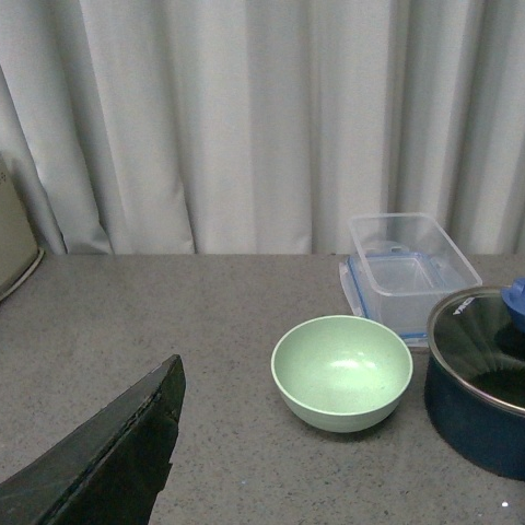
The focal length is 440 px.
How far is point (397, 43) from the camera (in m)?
0.572
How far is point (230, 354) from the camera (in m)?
0.505
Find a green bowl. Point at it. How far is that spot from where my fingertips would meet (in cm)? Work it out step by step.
Where the fingertips would meet: at (353, 365), depth: about 10.0 cm
Green bowl: at (342, 373), depth: about 46.5 cm
Ahead = object depth - fingertip depth = 46.5 - 10.0 = 36.5 cm
Right of the fingertips: about 1.8 cm
Down from the fingertips: about 9.0 cm
Straight-line distance = sqrt(ahead^2 + right^2 + down^2) = sqrt(36.5^2 + 1.8^2 + 9.0^2) = 37.6 cm
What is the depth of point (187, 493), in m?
0.356
